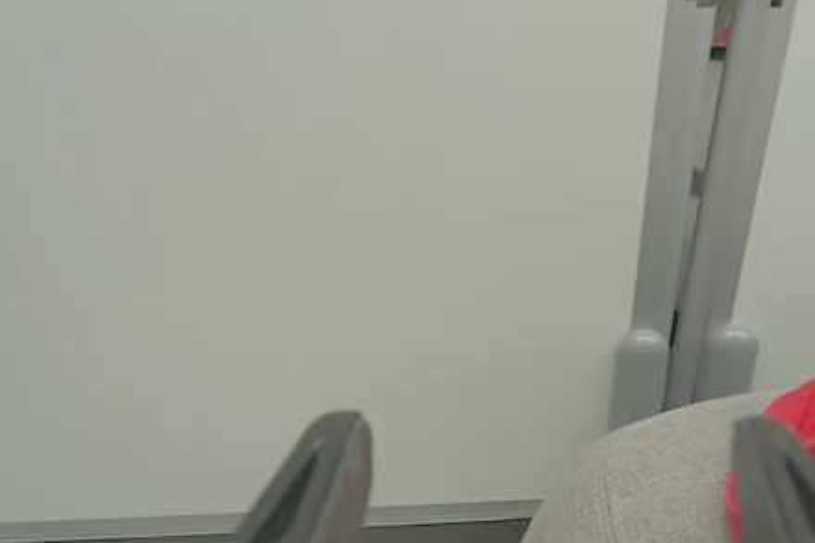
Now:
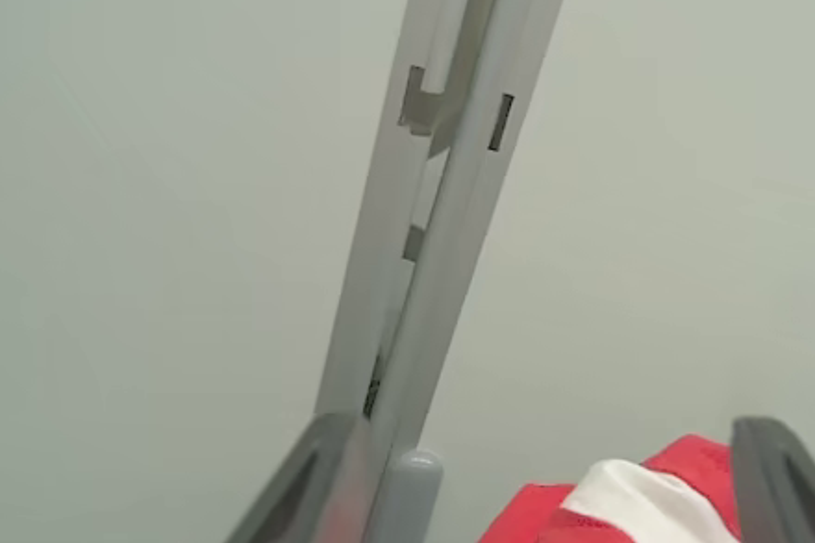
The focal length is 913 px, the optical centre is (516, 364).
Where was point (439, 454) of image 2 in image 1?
[751, 326]
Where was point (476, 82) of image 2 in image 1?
out of view
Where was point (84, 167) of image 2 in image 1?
[418, 96]
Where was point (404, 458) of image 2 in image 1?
[720, 332]
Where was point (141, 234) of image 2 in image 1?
[471, 149]
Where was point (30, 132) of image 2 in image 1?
[372, 73]
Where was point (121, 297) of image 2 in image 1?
[460, 211]
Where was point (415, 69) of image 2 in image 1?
out of view
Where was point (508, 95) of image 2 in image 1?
out of view
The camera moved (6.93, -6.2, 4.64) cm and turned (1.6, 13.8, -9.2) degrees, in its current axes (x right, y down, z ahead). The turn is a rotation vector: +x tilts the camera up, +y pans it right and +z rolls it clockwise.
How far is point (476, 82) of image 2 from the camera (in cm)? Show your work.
Match in image 1: out of view, so can't triangulate
Depth by eye ~ 53.7 cm
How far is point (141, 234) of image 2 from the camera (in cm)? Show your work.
Match in image 1: (471, 149)
Lens distortion: small
Without the rotation = (471, 149) rotated by (-1.6, -13.8, 9.2) degrees = (280, 146)
Disparity in x = 280 - 141 = 139 px
Pixels from centre = 280 - 516 = -236 px
Depth = (focal length * move right - pixels from centre * move ahead) / disparity = (913 * 6.93 - (-236) * 4.64) / 139 = (6327.09 - (-1095.04)) / 139 = 7422.13 / 139 = 53.4 cm
